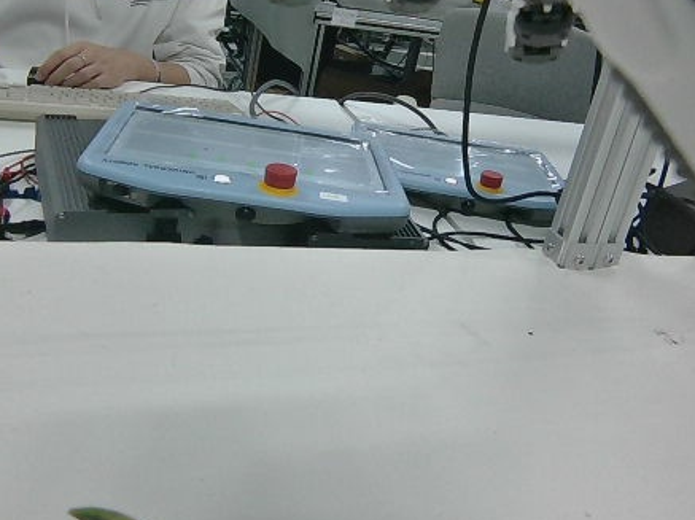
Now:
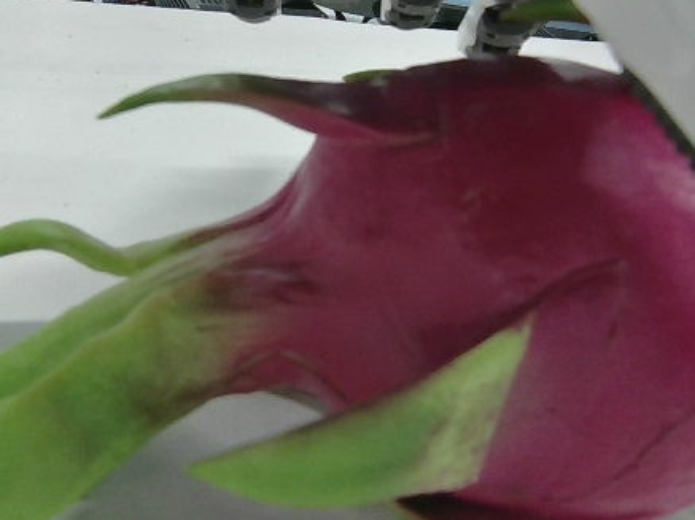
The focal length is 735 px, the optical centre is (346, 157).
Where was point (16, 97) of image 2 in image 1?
out of view
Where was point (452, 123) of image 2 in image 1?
out of view
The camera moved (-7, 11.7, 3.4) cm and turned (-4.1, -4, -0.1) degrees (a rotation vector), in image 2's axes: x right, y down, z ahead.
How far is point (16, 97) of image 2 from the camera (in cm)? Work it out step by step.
In image 1: out of view, so can't triangulate
Depth: about 32.5 cm
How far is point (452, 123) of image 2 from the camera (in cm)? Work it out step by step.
In image 1: out of view, so can't triangulate
Depth: about 11.7 cm
